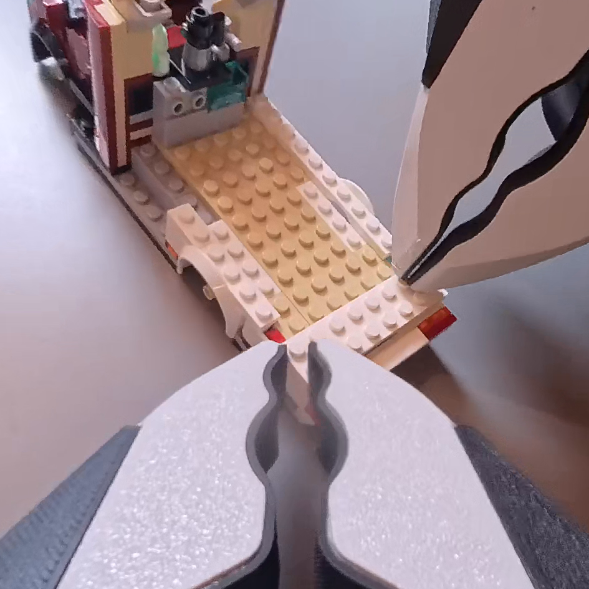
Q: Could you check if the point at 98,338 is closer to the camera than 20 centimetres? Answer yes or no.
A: yes
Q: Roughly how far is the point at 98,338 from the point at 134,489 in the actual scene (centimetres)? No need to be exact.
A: approx. 9 centimetres
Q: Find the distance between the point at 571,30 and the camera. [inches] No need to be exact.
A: approx. 5 inches
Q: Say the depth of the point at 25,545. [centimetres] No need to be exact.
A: approx. 7 centimetres
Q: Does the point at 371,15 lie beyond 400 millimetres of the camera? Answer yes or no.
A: no
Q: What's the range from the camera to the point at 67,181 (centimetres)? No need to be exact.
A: approx. 19 centimetres
